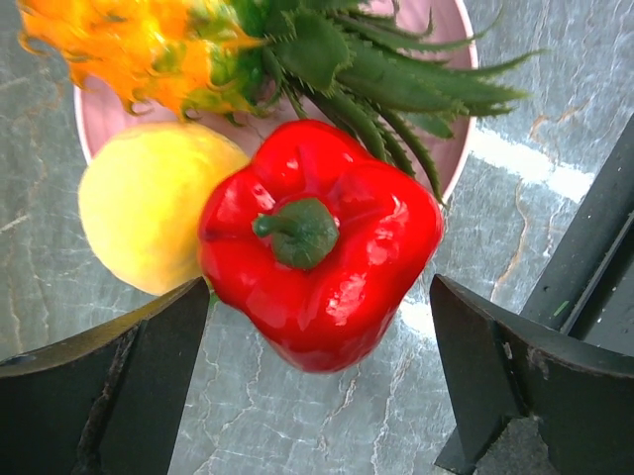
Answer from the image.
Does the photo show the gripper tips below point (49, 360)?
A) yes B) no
B
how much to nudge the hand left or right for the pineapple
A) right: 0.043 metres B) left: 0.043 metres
B
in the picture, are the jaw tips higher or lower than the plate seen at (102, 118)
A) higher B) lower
B
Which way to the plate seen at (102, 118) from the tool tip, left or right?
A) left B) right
A
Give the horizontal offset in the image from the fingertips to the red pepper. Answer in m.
Right: 0.001 metres
